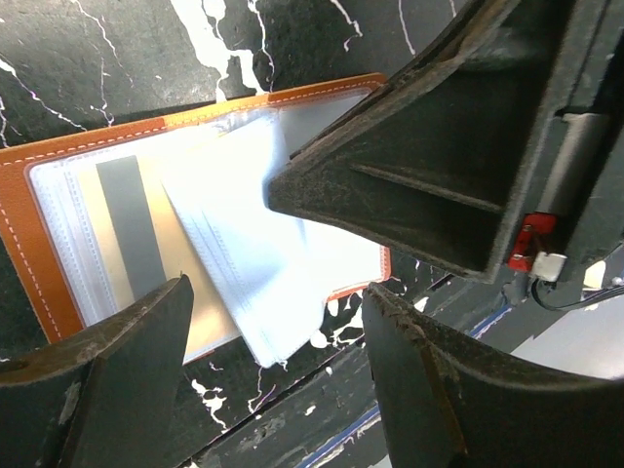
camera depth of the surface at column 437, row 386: 8.0 centimeters
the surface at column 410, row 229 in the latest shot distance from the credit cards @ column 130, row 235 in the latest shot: 9.8 centimeters
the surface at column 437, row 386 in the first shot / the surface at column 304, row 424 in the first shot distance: 20.0 centimeters
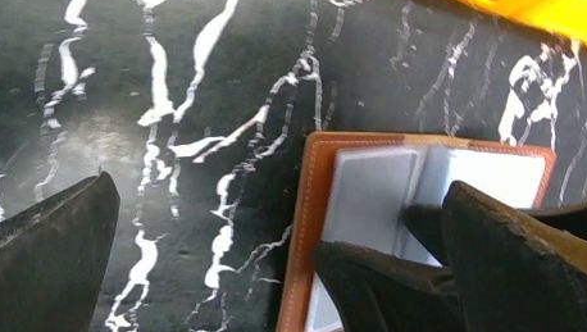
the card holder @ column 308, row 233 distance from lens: 25.8 centimeters
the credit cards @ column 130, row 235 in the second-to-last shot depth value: 14.8 centimeters
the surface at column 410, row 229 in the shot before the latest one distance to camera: 14.0 centimeters
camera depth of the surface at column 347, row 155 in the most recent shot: 25.0 centimeters
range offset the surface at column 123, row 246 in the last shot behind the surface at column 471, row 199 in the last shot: 8.4 centimeters
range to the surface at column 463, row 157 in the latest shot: 28.8 centimeters
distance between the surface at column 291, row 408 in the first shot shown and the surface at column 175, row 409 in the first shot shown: 7.4 centimeters
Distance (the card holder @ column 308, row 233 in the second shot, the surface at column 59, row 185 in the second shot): 11.3 centimeters
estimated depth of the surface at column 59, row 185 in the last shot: 19.1 centimeters
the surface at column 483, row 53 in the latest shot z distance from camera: 28.8 centimeters
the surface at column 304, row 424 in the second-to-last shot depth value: 25.7 centimeters
